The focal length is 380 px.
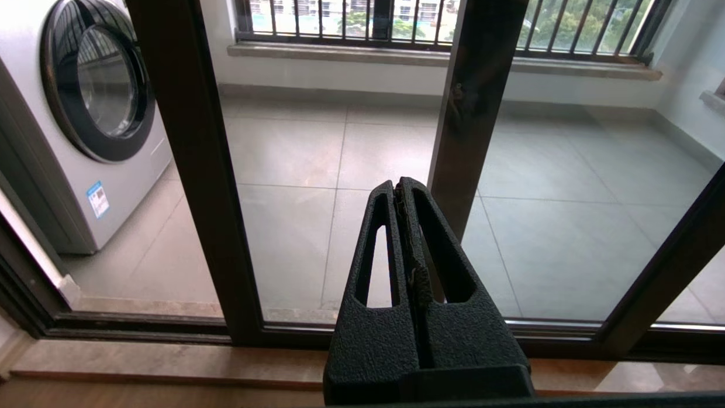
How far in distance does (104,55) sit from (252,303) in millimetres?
886

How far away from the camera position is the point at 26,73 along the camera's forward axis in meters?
0.859

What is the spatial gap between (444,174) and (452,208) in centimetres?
8.1

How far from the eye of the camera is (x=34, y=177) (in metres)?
1.017

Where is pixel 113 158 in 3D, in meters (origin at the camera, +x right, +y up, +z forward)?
(-0.790, 0.144, 1.187)

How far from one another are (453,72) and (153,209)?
1.295m

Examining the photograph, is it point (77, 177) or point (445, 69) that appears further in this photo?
point (77, 177)

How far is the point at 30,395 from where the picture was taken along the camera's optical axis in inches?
34.35

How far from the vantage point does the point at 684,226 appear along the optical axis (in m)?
0.756

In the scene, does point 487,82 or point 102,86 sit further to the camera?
point 102,86

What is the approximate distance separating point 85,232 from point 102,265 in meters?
0.129

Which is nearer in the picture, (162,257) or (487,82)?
(487,82)

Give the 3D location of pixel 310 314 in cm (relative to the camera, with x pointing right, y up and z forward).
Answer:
(-12.9, -27.1, 92.4)

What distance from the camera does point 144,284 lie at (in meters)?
1.184

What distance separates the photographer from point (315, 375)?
922mm

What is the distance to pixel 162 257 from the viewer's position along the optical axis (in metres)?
1.264

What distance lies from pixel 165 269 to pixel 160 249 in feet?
0.329

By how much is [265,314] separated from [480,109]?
0.682m

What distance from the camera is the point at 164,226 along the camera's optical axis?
137.2 cm

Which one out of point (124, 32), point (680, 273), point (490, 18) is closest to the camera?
point (490, 18)

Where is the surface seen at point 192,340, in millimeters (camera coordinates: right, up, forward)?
(-440, -352, 968)

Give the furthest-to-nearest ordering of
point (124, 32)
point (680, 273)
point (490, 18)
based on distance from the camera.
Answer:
1. point (124, 32)
2. point (680, 273)
3. point (490, 18)

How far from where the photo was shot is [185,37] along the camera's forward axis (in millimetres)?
497
